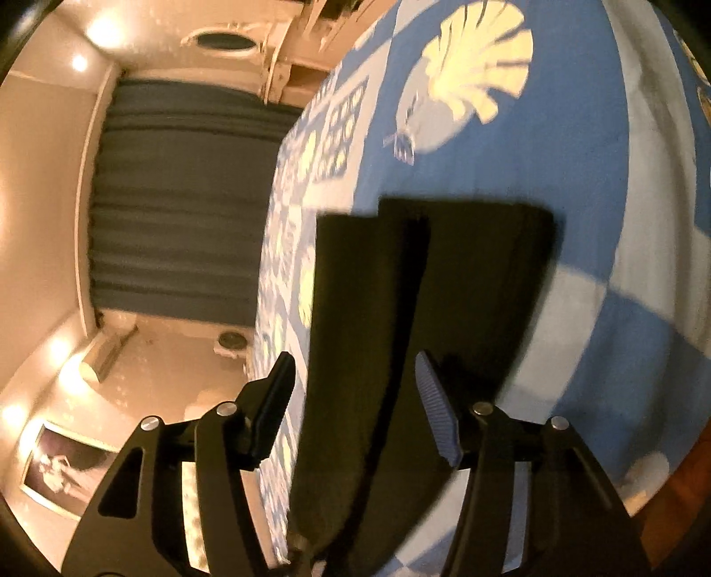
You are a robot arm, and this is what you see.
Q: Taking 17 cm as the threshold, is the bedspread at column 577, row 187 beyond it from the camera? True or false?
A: false
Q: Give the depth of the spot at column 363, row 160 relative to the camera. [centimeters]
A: around 25.9 cm
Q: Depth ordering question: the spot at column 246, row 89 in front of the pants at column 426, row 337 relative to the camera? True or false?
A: false
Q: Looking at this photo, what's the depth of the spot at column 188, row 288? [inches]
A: around 111.0 in
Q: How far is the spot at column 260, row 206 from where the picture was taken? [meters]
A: around 2.808 m
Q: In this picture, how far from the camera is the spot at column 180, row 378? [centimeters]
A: around 235.6 cm
